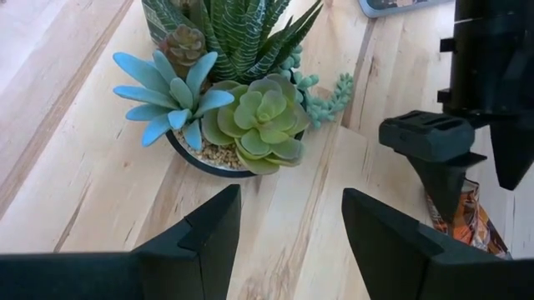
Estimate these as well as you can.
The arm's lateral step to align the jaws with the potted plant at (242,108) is 0.026m left.
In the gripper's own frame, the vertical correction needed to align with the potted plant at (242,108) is 0.024m up.
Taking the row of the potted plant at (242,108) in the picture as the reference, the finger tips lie below it.
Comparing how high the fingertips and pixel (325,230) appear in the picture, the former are higher.
